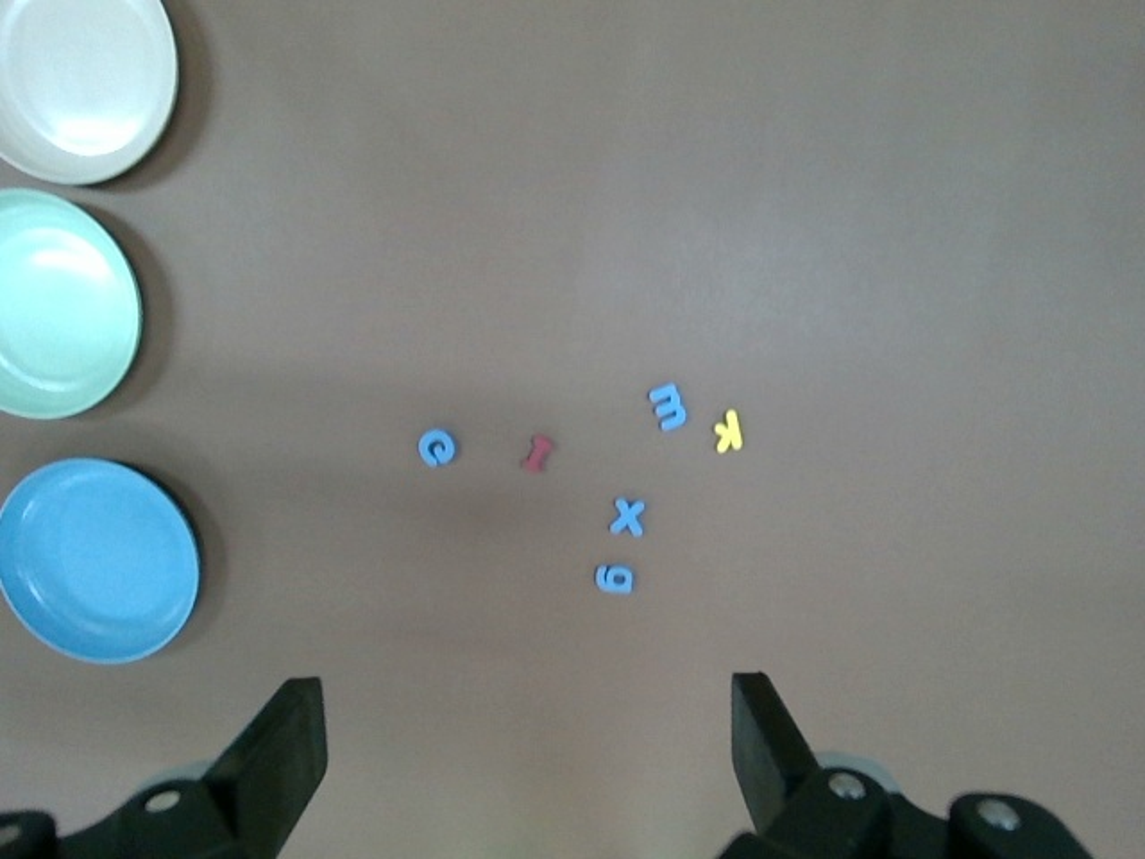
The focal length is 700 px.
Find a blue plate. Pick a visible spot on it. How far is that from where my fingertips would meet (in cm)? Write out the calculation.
Where the fingertips would meet: at (530, 684), depth: about 16.4 cm
Blue plate: at (97, 544), depth: about 65.6 cm
Ahead = object depth - fingertip depth = 65.6 - 16.4 = 49.2 cm
Right of the fingertips: about -44.7 cm
Down from the fingertips: about 4.8 cm
Straight-line distance = sqrt(ahead^2 + right^2 + down^2) = sqrt(49.2^2 + (-44.7)^2 + 4.8^2) = 66.6 cm
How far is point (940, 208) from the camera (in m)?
0.56
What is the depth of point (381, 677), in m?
0.66
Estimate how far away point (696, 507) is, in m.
0.62
